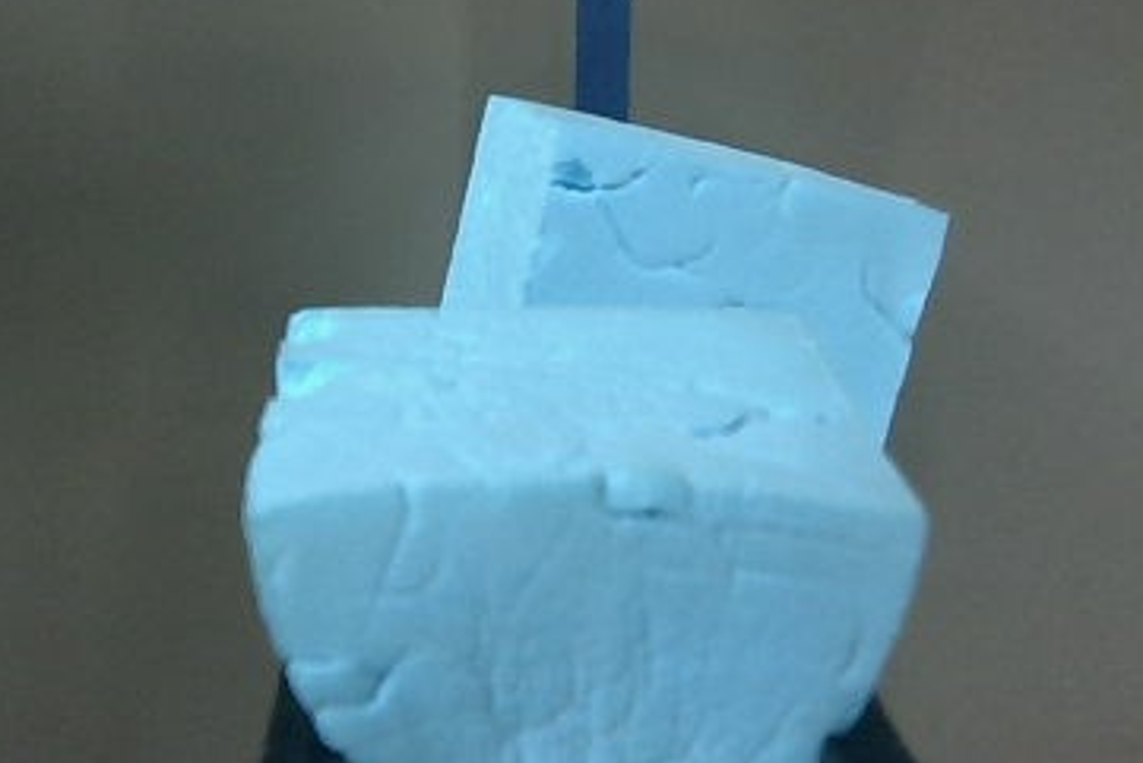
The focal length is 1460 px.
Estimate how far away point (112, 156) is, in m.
0.256
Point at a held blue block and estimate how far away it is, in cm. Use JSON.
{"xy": [584, 628], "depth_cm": 13.2}
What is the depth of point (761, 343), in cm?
16.8
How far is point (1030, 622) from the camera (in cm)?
28.5
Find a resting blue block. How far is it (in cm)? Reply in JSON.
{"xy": [723, 267], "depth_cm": 20.4}
